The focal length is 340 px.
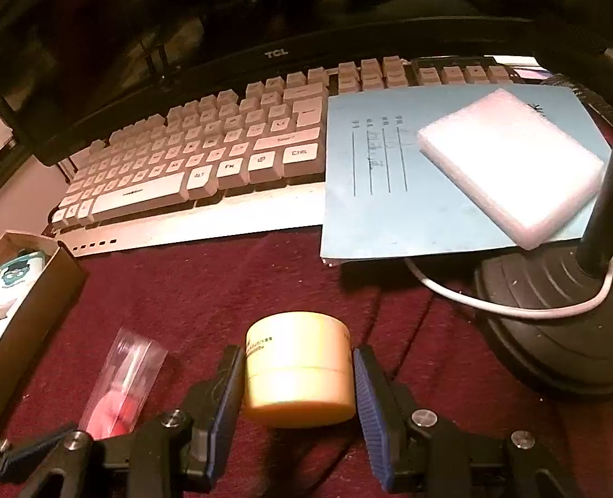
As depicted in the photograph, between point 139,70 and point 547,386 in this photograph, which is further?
point 139,70

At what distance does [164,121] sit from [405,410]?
1.075 feet

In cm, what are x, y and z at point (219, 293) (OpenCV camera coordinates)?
(-4.8, 2.5, 18.3)

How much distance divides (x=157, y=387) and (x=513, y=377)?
0.165 m

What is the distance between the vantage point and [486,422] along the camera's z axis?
101 millimetres

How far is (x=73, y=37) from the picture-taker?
0.727 feet

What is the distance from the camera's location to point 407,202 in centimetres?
15.2

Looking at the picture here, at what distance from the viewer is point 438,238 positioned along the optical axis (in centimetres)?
13.9

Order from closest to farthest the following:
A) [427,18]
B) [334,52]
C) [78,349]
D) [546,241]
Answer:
[546,241] < [78,349] < [427,18] < [334,52]

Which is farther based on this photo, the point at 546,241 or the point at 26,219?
the point at 26,219

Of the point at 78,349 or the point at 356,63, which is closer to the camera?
the point at 78,349

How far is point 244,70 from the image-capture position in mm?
263

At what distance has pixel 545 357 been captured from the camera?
0.097 m

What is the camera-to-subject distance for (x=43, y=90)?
10.41 inches

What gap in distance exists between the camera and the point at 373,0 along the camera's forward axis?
202mm

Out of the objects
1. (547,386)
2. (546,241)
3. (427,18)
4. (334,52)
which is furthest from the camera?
(334,52)

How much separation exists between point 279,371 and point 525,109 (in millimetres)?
173

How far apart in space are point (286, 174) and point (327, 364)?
0.134m

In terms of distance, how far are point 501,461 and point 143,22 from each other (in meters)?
0.352

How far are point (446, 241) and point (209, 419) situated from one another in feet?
0.375

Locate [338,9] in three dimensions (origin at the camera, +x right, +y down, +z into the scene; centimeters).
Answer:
(2.5, -18.4, 21.2)

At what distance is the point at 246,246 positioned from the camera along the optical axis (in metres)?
0.202

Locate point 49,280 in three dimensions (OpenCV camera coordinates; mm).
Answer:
(-194, 21, 201)
